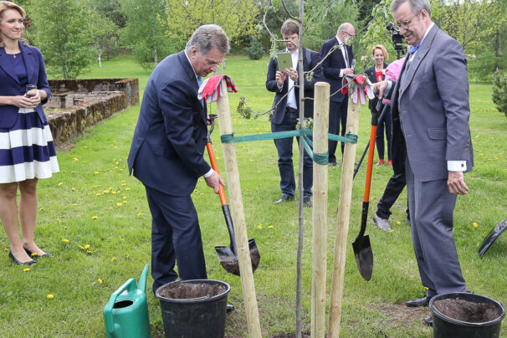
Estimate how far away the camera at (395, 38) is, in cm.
484.8
